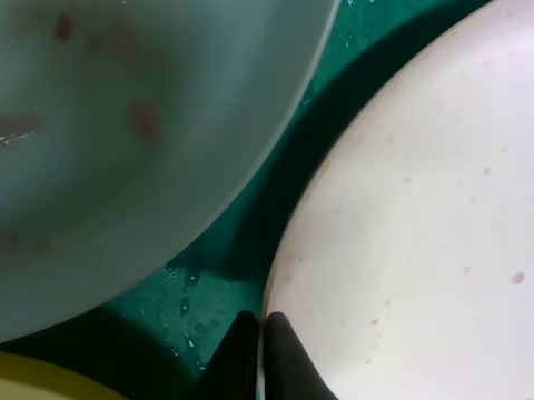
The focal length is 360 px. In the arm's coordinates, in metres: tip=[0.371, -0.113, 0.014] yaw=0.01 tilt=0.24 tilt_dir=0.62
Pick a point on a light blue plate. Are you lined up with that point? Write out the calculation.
Light blue plate: at (71, 157)
Going straight down, the gripper lands at: (247, 293)
Error right in the image: about -0.043 m
Error up in the image: about 0.044 m
Image right, in the arm's axes = (cos(yaw), sin(yaw)) = (cos(0.01), sin(0.01)) = (1.000, 0.010)
Image up, in the arm's axes = (-sin(yaw), cos(yaw)) = (-0.010, 1.000)
Move = error right * image right + error up * image up = -0.043 * (1.000, 0.010) + 0.044 * (-0.010, 1.000) = (-0.043, 0.044) m
New position = tip + move = (0.371, -0.113) + (-0.043, 0.044) = (0.328, -0.069) m
Distance to move = sqrt((-0.043)^2 + 0.044^2) = 0.062 m
Lined up (within 0.02 m)? 0.062 >= 0.02, so no
